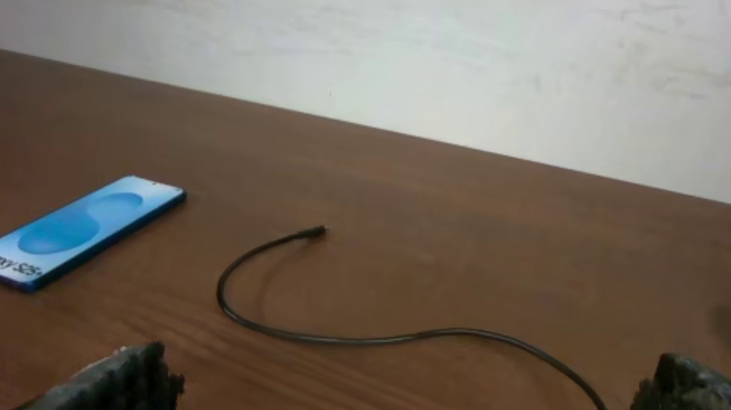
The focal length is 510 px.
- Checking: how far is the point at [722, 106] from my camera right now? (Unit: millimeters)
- Somewhere near 495 mm.
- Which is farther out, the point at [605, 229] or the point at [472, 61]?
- I'd go with the point at [472, 61].
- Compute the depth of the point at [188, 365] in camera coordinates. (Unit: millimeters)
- It's 328 mm away.
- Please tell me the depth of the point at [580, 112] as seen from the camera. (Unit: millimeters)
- Looks like 564 mm.
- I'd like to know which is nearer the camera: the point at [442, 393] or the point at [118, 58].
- The point at [442, 393], I think.
